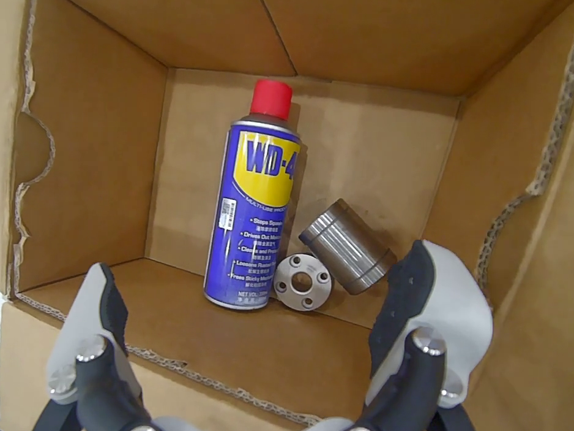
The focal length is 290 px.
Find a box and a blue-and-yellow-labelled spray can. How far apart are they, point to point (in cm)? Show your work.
Box: at (84, 138), depth ≈ 24.0 cm
Blue-and-yellow-labelled spray can: at (256, 205), depth ≈ 24.1 cm
Difference in the image plane ≈ 15.3 cm
Depth difference = 24.1 − 24.0 = 0.1 cm
Total distance = √(difference in the image plane² + depth difference²) = √(15.3² + 0.1²) = 15.3 cm
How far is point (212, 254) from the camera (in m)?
0.264
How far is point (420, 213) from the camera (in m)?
0.258
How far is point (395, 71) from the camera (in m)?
0.214
